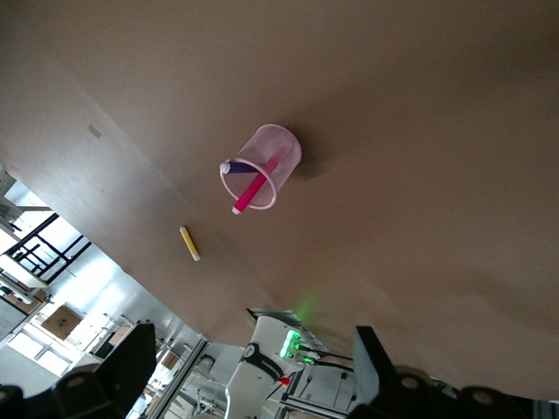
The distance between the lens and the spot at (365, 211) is 21.0 inches.
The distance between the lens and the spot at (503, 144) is 14.6 inches.
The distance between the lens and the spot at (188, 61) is 19.2 inches.
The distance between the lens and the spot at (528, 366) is 24.0 inches.
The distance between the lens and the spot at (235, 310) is 43.0 inches.
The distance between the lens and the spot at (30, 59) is 26.2 inches.
